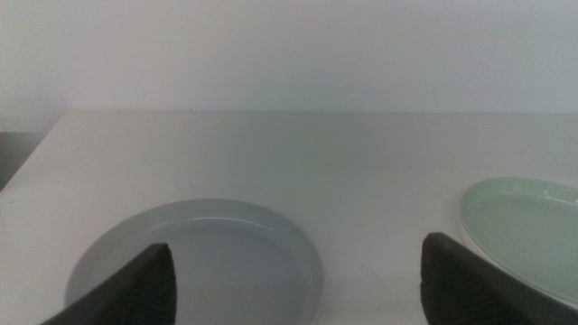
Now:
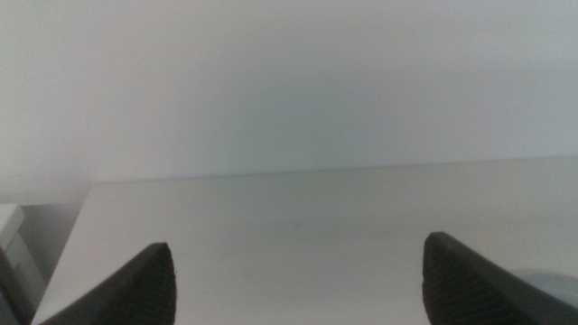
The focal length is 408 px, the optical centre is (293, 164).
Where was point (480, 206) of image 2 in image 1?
[456, 137]
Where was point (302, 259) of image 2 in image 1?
[280, 167]
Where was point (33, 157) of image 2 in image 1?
[8, 75]
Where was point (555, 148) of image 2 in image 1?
[527, 96]
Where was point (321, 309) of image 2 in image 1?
[299, 200]
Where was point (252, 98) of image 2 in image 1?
[235, 22]
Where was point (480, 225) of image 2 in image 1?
[456, 150]
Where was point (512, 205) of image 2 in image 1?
[487, 138]
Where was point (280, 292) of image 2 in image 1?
[257, 188]
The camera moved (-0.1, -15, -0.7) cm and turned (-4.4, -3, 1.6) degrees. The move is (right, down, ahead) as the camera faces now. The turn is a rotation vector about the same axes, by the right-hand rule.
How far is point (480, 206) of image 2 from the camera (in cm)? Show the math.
Match in image 1: (456, 137)
Lens distortion: small
Without the rotation = (456, 137) rotated by (4.4, 3, -1.6) degrees = (482, 99)
Shift in y = 99 - 206 = -107 px
Pixels from centre = 99 - 164 = -65 px
Depth = (focal length * move down - pixels from centre * move ahead) / shift = (408 * (-15) - (-65) * (-0.7)) / (-107) = (-6120 - 45.5) / (-107) = -6165.5 / (-107) = 57.6 cm
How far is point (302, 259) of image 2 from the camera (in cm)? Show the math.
Match in image 1: (280, 167)
Lens distortion: small
Without the rotation = (280, 167) rotated by (4.4, 3, -1.6) degrees = (301, 136)
Shift in y = 136 - 259 = -123 px
Pixels from centre = 136 - 164 = -28 px
Depth = (focal length * move down - pixels from centre * move ahead) / shift = (408 * (-15) - (-28) * (-0.7)) / (-123) = (-6120 - 19.6) / (-123) = -6139.6 / (-123) = 49.9 cm
